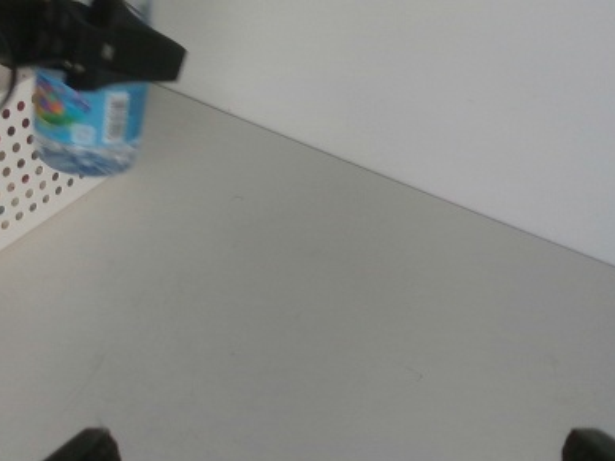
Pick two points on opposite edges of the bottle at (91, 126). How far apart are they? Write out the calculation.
Actual size ≈ 6.0 cm
Edges: (35, 118), (140, 133)
Size in the image = √((140 - 35)² + (133 - 118)²) = 106 px
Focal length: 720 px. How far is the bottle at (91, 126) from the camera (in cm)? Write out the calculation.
Distance = focal length × actual size / size in the image = 720 × 6.0 / 106 = 40.8 cm
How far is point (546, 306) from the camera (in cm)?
60.4
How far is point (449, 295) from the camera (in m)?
0.614
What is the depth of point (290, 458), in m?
0.500
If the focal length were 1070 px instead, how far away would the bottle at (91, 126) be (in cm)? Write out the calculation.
Distance = focal length × actual size / size in the image = 1070 × 6.0 / 106 = 60.6 cm
